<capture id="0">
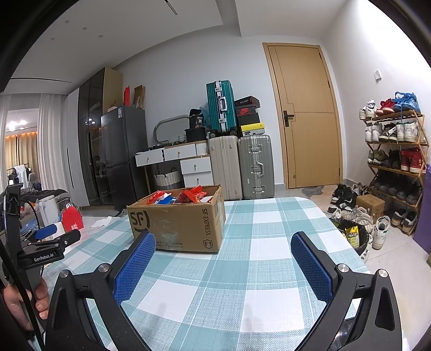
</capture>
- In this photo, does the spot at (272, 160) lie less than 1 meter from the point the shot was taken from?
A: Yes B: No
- B
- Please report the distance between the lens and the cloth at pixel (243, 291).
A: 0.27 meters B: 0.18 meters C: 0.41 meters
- B
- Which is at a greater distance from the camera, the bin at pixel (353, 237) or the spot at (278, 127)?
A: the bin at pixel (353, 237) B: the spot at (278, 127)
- B
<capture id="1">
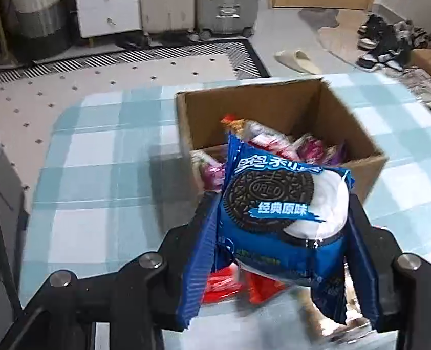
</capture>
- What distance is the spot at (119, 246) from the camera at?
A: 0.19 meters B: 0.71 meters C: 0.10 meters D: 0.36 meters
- D
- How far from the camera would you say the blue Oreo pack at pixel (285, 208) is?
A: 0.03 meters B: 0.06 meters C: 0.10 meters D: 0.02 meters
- C
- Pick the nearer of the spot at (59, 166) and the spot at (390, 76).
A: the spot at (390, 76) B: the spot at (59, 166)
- B
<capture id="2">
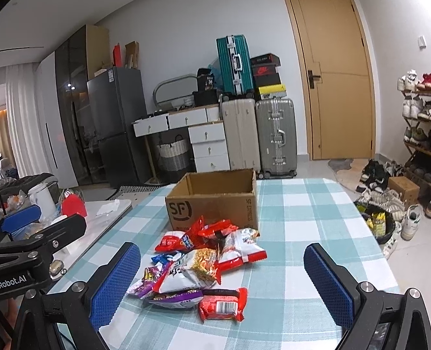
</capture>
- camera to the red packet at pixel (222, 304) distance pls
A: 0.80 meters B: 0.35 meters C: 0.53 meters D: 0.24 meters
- D
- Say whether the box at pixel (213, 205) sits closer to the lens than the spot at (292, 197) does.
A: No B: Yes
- B
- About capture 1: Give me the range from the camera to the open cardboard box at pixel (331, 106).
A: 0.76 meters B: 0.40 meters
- B
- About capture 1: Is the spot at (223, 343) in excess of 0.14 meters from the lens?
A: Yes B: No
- A
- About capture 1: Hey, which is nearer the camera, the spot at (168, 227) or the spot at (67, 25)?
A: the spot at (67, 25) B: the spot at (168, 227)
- B
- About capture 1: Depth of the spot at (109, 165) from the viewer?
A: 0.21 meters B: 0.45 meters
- B
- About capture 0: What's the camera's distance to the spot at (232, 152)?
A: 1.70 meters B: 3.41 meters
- A
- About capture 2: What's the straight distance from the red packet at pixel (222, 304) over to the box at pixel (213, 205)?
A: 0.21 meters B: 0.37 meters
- A
